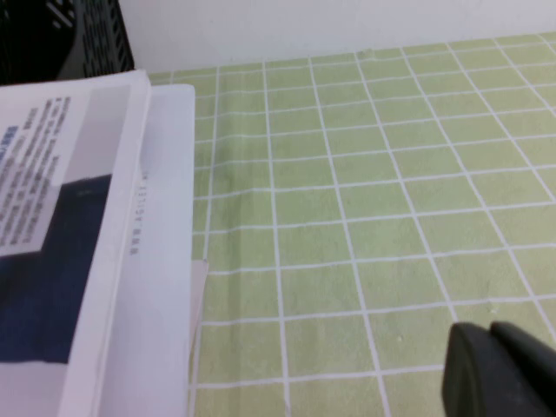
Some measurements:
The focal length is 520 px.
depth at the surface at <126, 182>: 18.4 centimetres
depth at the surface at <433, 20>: 47.9 centimetres
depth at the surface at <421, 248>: 30.8 centimetres
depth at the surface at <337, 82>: 45.2 centimetres
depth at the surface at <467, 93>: 42.2 centimetres
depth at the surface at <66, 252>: 16.2 centimetres
